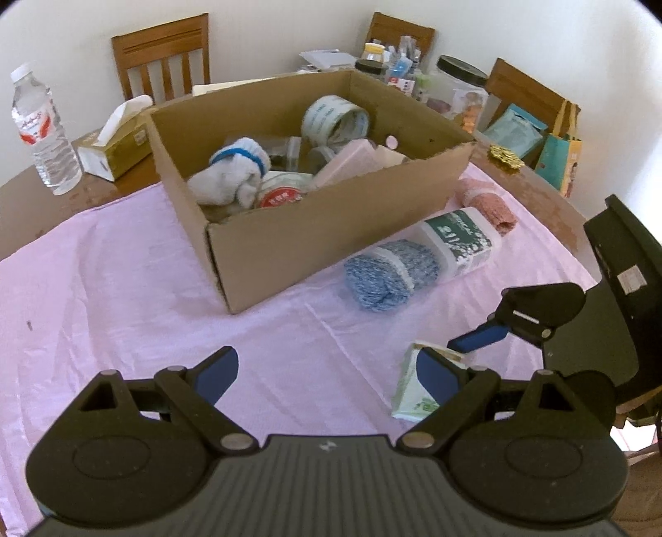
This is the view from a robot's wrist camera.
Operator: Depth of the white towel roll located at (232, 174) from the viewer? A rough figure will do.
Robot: 23 centimetres
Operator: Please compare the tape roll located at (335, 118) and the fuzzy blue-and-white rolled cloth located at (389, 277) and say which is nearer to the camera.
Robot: the fuzzy blue-and-white rolled cloth
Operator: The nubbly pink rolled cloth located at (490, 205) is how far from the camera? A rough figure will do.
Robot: 34 centimetres
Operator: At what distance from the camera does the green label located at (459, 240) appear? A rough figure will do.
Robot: 28 centimetres
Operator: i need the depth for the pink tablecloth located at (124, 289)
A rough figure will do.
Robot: 25 centimetres
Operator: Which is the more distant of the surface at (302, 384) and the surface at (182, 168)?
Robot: the surface at (182, 168)
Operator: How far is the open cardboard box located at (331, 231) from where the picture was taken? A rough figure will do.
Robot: 24 centimetres
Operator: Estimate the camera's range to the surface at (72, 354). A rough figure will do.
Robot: 20 centimetres
